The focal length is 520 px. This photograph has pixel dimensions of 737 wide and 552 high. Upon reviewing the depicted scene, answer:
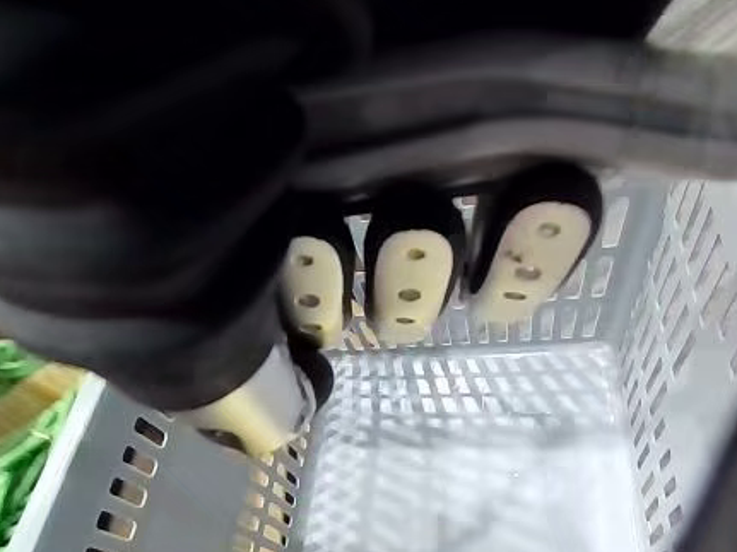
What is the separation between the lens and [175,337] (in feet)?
0.217

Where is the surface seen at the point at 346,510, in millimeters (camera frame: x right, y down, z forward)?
(-14, 151, 316)

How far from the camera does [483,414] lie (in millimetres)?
342

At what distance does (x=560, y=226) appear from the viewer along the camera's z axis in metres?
0.088

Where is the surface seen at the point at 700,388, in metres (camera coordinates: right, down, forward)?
(0.131, 0.046, 0.216)

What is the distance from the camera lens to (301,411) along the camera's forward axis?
0.343 ft

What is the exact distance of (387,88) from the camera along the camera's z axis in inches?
2.73

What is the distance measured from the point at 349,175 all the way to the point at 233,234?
23 mm

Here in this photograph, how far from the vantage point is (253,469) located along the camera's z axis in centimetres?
27.8

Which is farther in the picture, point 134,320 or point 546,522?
point 546,522

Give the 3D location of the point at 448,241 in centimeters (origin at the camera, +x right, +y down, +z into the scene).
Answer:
(1.3, -0.5, 8.9)

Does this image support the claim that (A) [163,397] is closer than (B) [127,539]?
Yes

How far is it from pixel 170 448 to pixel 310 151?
189 mm

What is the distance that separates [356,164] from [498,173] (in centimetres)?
2.3

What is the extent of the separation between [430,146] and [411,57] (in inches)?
0.49

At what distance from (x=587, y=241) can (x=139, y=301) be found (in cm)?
7.2

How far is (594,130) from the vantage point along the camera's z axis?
75mm

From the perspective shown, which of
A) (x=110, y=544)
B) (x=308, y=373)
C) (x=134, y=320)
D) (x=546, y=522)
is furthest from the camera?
(x=546, y=522)

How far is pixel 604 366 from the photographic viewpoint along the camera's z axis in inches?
13.55

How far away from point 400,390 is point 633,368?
143 mm

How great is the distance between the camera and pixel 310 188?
0.081m

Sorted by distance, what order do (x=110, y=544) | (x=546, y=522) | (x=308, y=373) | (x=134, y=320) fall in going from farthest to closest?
(x=546, y=522)
(x=110, y=544)
(x=308, y=373)
(x=134, y=320)

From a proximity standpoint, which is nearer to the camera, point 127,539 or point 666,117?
point 666,117
